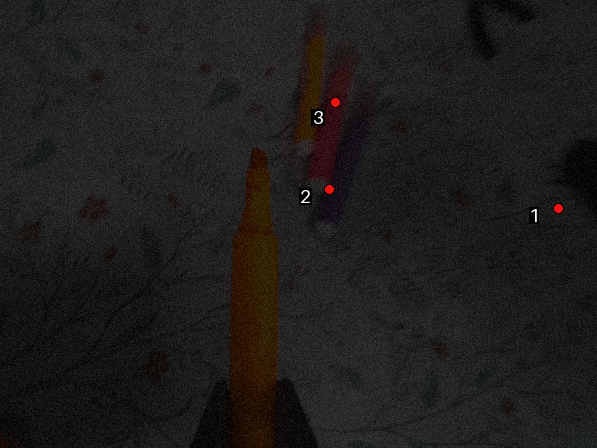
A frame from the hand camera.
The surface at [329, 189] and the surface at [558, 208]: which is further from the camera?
the surface at [558, 208]
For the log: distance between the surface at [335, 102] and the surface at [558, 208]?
22.1 centimetres
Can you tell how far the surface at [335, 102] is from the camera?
23.5 centimetres
